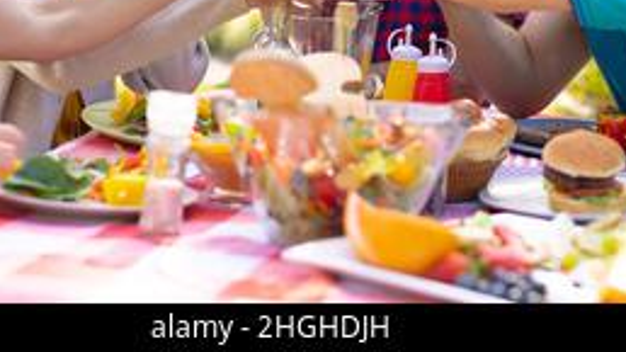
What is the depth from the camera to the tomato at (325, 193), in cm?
224.6
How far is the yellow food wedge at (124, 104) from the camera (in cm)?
315.4
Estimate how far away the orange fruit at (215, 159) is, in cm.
255.1
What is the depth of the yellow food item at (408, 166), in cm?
221.3
